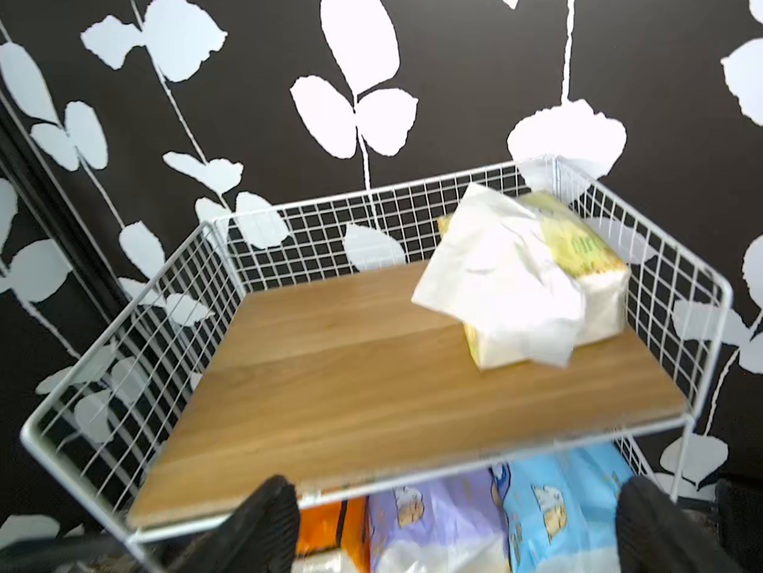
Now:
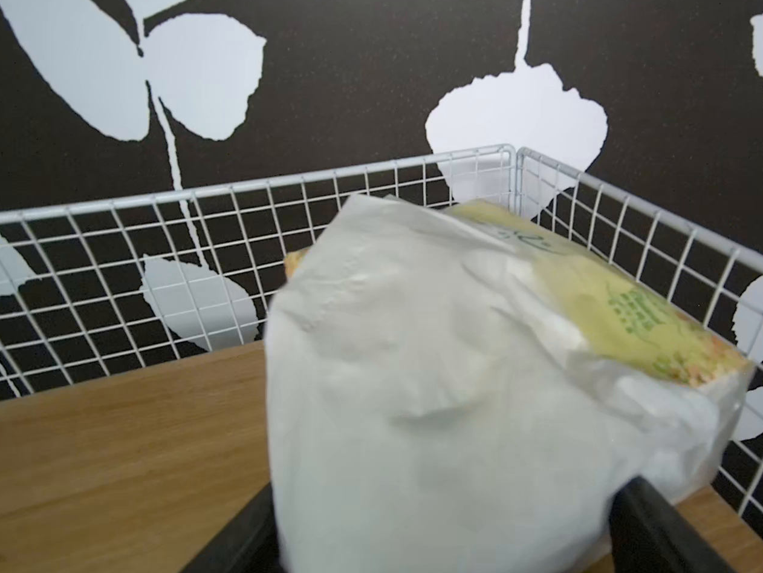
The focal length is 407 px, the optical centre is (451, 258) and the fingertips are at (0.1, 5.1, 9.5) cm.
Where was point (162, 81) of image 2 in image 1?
[363, 126]
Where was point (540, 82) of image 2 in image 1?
[578, 110]
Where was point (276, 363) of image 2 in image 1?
[434, 260]
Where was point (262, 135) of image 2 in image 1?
[413, 152]
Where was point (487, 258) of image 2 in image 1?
[516, 219]
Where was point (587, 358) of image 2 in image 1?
[548, 262]
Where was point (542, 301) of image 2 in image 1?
[540, 239]
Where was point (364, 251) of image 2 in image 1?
[471, 215]
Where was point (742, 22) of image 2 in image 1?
[715, 62]
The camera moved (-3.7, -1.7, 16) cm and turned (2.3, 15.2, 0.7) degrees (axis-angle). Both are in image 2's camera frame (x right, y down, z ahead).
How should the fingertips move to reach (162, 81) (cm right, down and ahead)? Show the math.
Match in image 1: (363, 126)
Lens distortion: small
Without the rotation = (363, 126) rotated by (-2.3, -15.2, -0.7) degrees = (240, 134)
Disparity in x = 240 - 162 = 78 px
Pixels from centre = 240 - 451 = -211 px
Depth = (focal length * move right - pixels from centre * move ahead) / disparity = (407 * (-3.7) - (-211) * 16) / 78 = (-1505.9 - (-3376)) / 78 = 1870.1 / 78 = 24.0 cm
Right of the camera: about -17.1 cm
Down from the camera: about -9.8 cm
From the fingertips = (right, down, depth) - fingertips = (-17.1, -9.8, 24.0) - (0.1, 5.1, 9.5) = (-17.2, -14.9, 14.5) cm
Between the fingers? no
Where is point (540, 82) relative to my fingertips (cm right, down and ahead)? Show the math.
Match in image 1: (578, 110)
Lens distortion: small
Without the rotation = (578, 110) rotated by (-2.3, -15.2, -0.7) degrees = (464, 134)
Disparity in x = 464 - 540 = -76 px
Pixels from centre = 464 - 451 = 13 px
Depth = (focal length * move right - pixels from centre * move ahead) / disparity = (407 * (-3.7) - 13 * 16) / (-76) = (-1505.9 - 208) / (-76) = -1713.9 / (-76) = 22.6 cm
Right of the camera: about 5.0 cm
Down from the camera: about -9.1 cm
From the fingertips = (right, down, depth) - fingertips = (5.0, -9.1, 22.6) - (0.1, 5.1, 9.5) = (4.9, -14.2, 13.1) cm
Between the fingers? no
